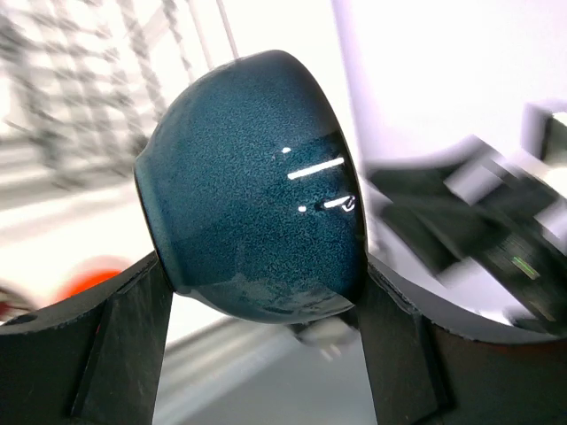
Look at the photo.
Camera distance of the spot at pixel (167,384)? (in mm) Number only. 472
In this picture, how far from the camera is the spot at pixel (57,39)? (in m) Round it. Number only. 0.41
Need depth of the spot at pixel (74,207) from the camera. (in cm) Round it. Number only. 42
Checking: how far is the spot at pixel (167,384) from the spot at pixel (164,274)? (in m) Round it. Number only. 0.43
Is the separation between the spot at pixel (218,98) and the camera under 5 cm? Nope.
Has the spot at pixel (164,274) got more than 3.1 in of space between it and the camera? Yep.
